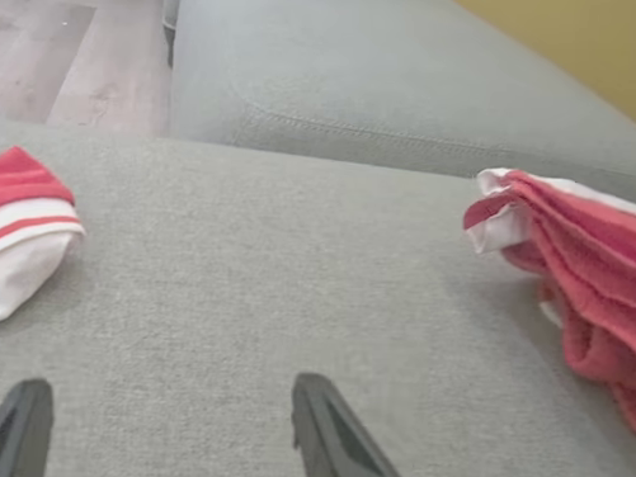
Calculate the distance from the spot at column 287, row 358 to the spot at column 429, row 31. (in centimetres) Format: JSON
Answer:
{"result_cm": 86.6}
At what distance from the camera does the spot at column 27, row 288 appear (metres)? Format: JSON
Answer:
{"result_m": 0.225}
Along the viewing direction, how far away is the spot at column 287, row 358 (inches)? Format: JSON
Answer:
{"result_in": 9.7}
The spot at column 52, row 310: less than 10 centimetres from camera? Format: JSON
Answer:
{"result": false}
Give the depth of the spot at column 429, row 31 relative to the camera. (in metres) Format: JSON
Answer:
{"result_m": 1.024}
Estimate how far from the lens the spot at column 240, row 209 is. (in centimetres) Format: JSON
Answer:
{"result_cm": 34.8}
